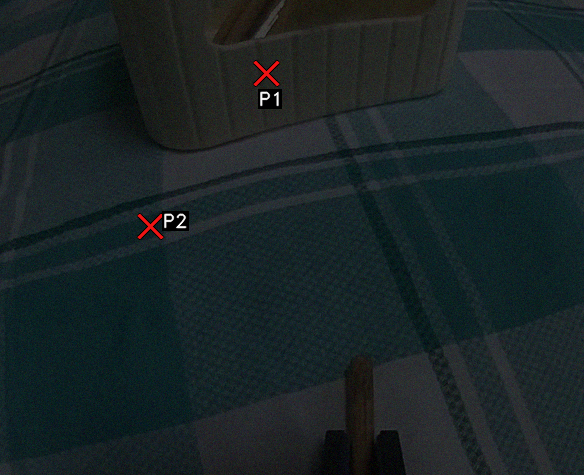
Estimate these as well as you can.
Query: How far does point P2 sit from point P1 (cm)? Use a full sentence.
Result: Taking depth into account, point P1 and point P2 are 7.5 cm apart.
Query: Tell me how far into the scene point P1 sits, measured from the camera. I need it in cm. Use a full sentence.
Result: By my estimate, point P1 is 17.9 cm from the camera.
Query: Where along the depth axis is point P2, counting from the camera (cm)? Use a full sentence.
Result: From where the picture was taken, point P2 is about 17.2 cm away.
